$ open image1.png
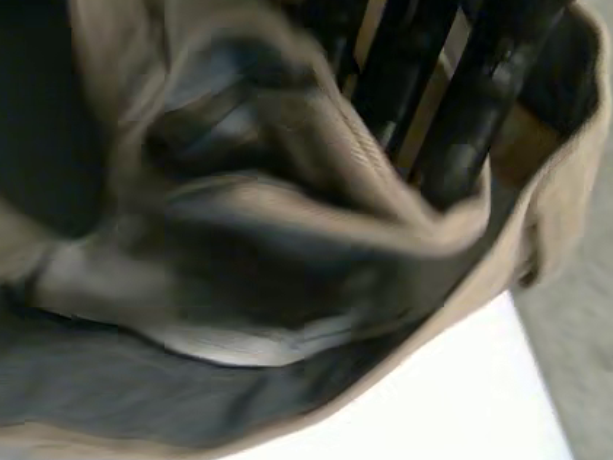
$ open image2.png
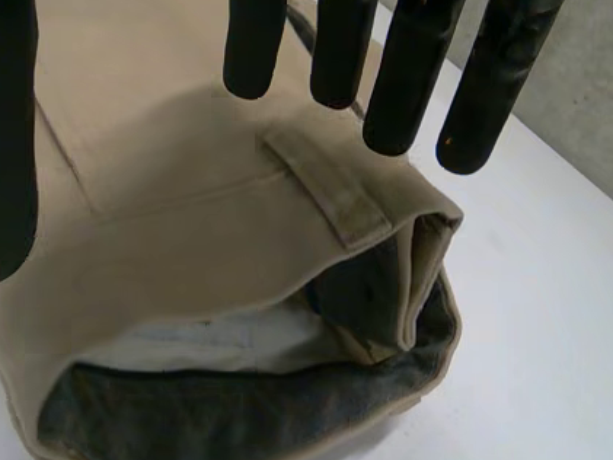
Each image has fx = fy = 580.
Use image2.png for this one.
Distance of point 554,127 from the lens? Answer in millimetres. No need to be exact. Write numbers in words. Seven hundred thirty-three millimetres
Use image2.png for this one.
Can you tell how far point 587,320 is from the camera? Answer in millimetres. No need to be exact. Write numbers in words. Four hundred seventeen millimetres
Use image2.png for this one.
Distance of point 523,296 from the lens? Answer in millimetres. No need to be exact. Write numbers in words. Three hundred ninety-four millimetres
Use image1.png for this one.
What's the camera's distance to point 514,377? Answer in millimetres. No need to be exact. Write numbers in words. Five hundred fifty millimetres
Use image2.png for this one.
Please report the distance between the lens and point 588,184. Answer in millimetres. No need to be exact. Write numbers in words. Seven hundred one millimetres
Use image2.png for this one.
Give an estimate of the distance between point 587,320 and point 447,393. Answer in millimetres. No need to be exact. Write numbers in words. One hundred eighty-eight millimetres
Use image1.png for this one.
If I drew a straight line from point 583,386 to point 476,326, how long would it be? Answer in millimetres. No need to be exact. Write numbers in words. Two hundred thirteen millimetres
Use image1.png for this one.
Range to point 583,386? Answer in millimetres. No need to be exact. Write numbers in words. Six hundred thirty-seven millimetres
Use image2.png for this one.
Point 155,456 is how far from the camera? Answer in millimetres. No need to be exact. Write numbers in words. One hundred seventy-eight millimetres
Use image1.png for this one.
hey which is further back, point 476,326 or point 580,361 Point 580,361
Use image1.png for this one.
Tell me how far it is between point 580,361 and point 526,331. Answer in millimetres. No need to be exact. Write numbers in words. Sixty-one millimetres
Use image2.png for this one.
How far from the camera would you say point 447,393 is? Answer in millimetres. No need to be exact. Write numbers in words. Two hundred eighty millimetres
